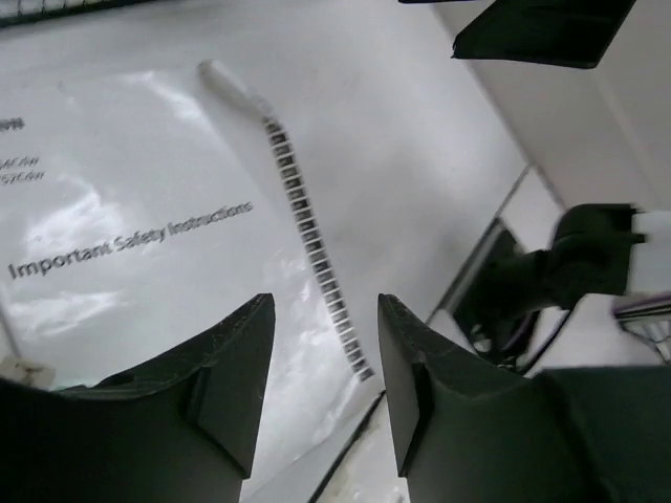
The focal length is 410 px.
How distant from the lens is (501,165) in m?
0.607

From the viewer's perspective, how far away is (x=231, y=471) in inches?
3.80

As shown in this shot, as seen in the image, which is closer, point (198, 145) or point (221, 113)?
point (198, 145)

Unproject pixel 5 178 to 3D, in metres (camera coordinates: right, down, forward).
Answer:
(-0.175, -0.041, 0.213)

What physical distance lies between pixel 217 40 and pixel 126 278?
22.0cm

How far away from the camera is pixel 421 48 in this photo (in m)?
0.569

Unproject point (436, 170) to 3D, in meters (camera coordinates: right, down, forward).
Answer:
(0.116, -0.103, 0.484)

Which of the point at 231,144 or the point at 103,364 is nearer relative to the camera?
the point at 103,364

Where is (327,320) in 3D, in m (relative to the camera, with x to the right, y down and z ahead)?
(-0.008, 0.048, 0.314)

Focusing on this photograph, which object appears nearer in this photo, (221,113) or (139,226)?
(139,226)

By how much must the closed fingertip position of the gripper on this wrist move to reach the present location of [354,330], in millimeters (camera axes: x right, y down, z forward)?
(19, 42, 178)

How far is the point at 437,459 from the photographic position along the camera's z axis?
66 mm

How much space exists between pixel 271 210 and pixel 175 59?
13.3 cm

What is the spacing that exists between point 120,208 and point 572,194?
2.191ft

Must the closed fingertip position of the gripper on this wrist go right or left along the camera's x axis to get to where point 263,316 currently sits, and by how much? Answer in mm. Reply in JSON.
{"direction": "left", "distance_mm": 19}

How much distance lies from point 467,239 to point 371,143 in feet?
0.523

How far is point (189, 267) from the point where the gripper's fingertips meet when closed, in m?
0.142

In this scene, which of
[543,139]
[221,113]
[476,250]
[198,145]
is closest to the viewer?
[198,145]

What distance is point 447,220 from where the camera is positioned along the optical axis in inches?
18.24

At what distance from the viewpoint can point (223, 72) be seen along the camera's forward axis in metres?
0.331

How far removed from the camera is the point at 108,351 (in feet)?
0.710

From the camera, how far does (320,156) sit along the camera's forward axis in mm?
369

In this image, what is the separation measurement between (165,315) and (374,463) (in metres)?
0.181

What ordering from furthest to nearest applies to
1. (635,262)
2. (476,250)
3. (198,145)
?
1. (476,250)
2. (635,262)
3. (198,145)

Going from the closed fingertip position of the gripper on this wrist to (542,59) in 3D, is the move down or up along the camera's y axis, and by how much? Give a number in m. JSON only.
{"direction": "up", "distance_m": 0.121}

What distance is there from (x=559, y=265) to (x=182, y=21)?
382 millimetres

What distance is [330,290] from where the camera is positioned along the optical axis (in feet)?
1.066
